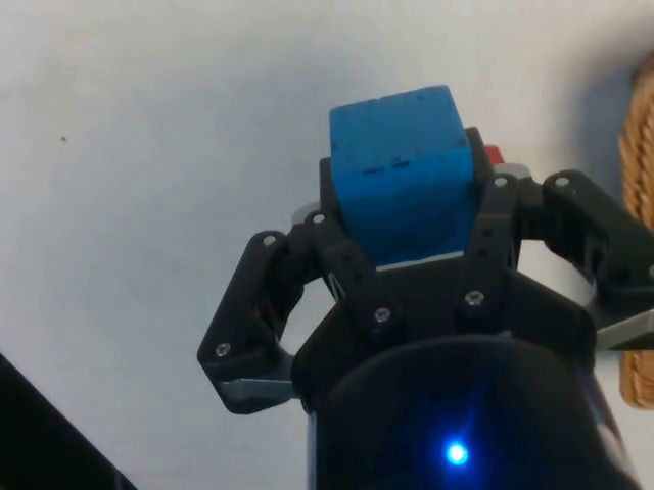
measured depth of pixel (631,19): 34.6 cm
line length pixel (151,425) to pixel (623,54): 50.3 cm
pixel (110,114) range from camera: 38.5 cm
